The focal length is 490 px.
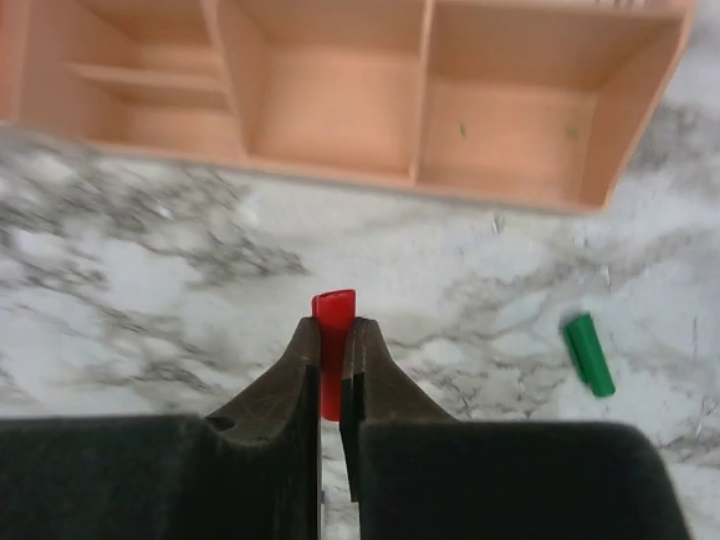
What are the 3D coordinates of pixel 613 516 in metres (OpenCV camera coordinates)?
(0.016, 0.016, 0.031)

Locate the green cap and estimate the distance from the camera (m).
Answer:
[588, 356], 0.237 m

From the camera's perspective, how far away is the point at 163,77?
0.212 meters

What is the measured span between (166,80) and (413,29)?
0.355 feet

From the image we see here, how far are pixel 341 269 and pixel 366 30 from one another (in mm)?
118

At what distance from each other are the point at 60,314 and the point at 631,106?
12.45 inches

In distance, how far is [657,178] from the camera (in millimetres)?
238

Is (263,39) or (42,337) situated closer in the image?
(263,39)

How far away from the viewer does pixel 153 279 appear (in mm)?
281

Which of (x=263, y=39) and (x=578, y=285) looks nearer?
(x=263, y=39)

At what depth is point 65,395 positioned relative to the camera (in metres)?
0.294

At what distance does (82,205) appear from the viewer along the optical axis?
0.939 feet

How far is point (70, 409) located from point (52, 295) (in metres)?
0.070

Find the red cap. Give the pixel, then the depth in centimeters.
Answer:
[332,305], 13.7 centimeters

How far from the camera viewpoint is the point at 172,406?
0.283m

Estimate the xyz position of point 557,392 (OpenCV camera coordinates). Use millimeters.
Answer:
(101, 63, 249)

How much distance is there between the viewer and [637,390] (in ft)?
0.798

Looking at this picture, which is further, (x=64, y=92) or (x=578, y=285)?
(x=578, y=285)

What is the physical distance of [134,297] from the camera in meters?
0.284
